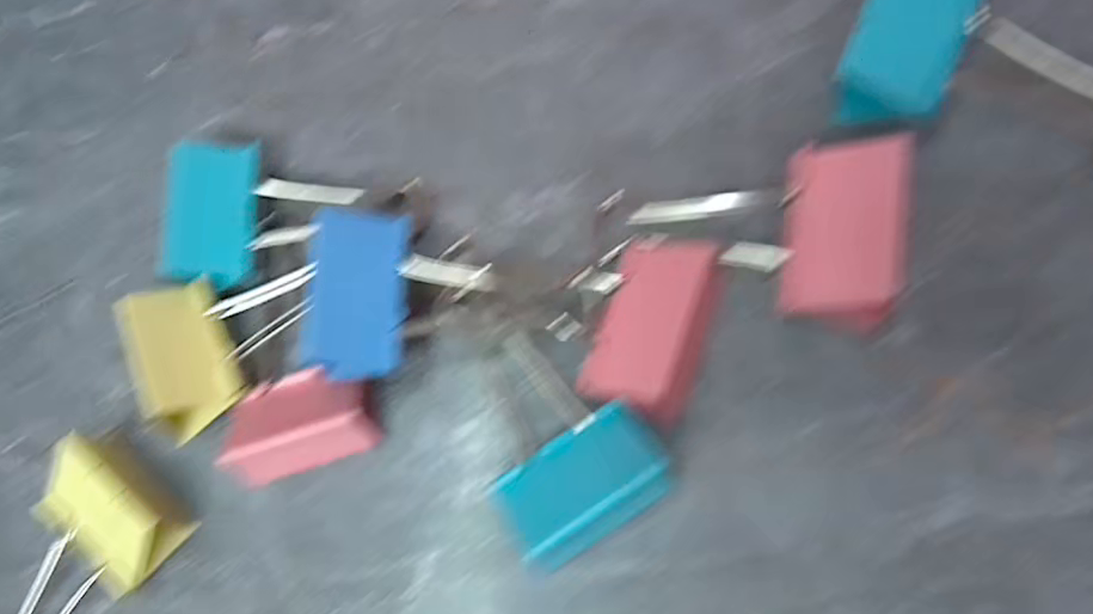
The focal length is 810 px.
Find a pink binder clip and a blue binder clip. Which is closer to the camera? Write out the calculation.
Pink binder clip: pixel (840, 274), depth ≈ 25.0 cm
Blue binder clip: pixel (354, 324), depth ≈ 27.5 cm
Depths: 25.0 < 27.5
Closer to the camera: pink binder clip
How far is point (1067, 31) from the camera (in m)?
0.263
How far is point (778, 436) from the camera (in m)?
0.260
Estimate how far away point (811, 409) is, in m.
0.259
